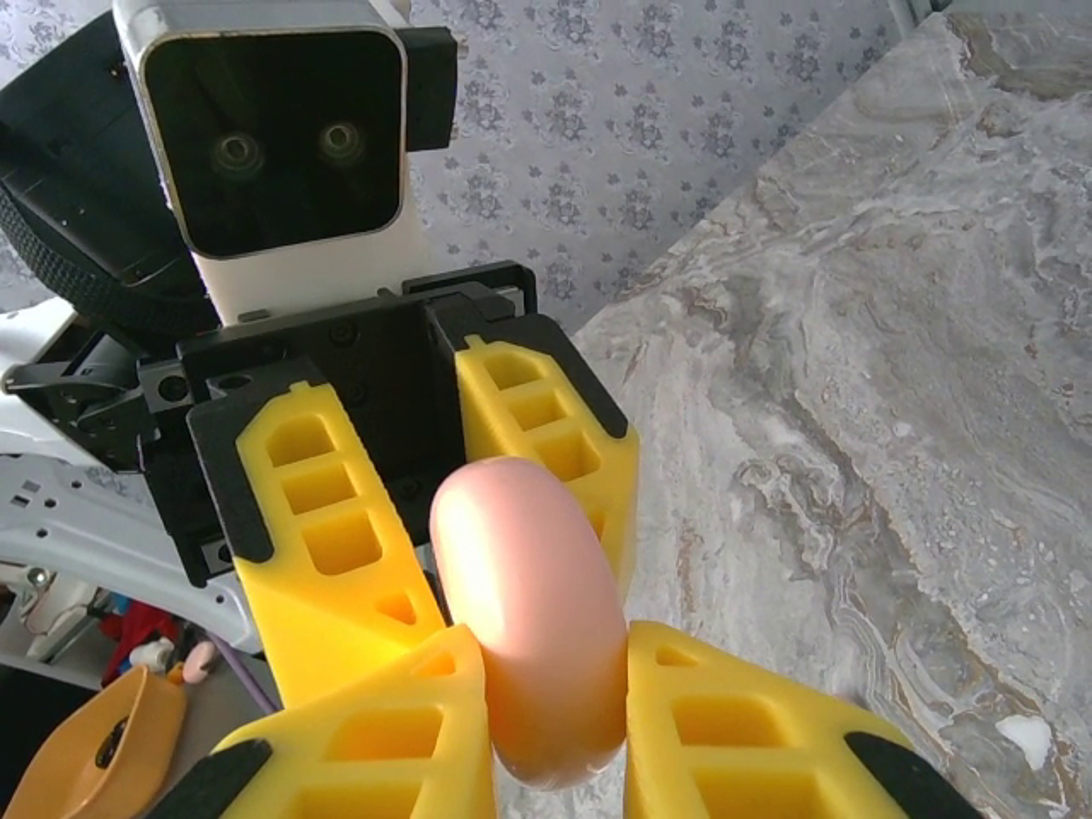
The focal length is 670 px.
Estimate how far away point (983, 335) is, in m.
0.408
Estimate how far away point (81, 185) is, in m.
0.171
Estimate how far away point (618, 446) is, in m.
0.124
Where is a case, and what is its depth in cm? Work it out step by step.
Position in the image: (521, 598)
Endpoints: (487, 459), (592, 773)
Size in pixels = sqrt((592 - 487)^2 + (773 - 459)^2) = 331 px
Real size: about 4.3 cm
Distance = focal length * real size / size in pixels = 670 * 4.3 / 331 = 8.7 cm
